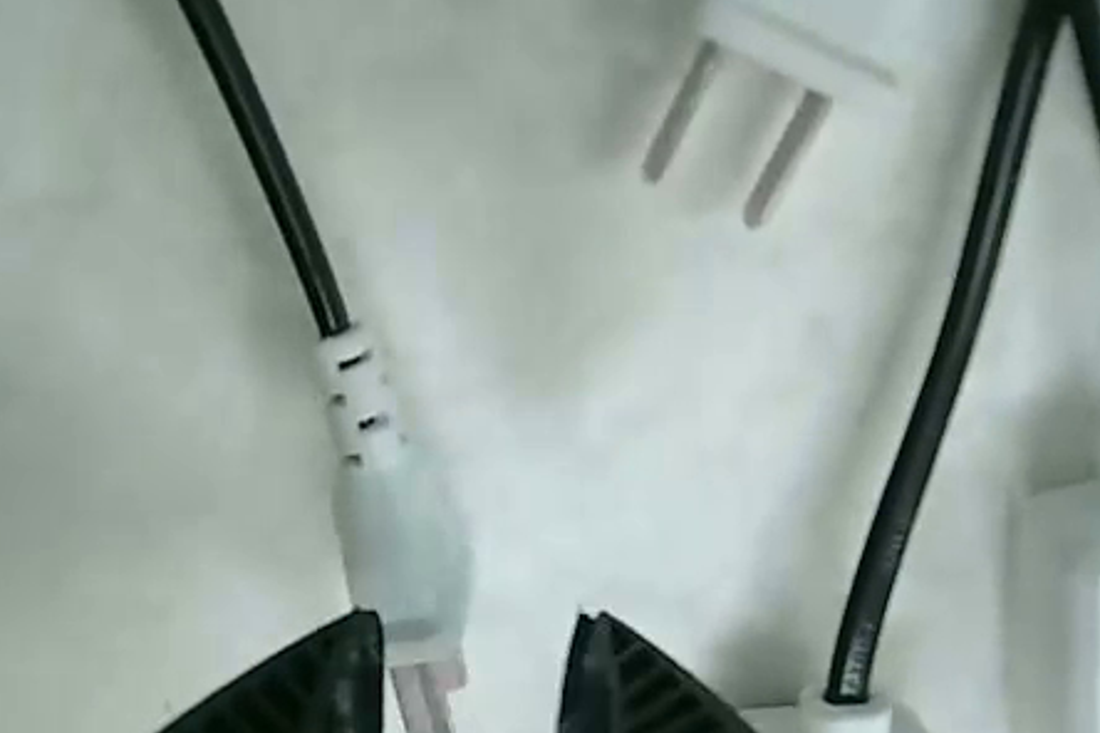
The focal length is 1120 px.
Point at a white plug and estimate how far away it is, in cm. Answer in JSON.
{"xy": [818, 1], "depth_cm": 10.9}
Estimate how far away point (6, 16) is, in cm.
12.4
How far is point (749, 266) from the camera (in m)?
0.134
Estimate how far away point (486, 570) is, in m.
0.153
